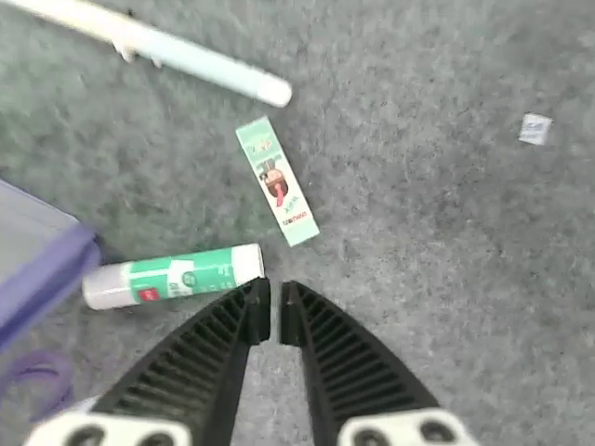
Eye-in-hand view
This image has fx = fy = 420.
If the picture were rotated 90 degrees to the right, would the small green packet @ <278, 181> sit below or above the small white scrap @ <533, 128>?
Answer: above
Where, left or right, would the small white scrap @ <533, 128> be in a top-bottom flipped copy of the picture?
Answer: right
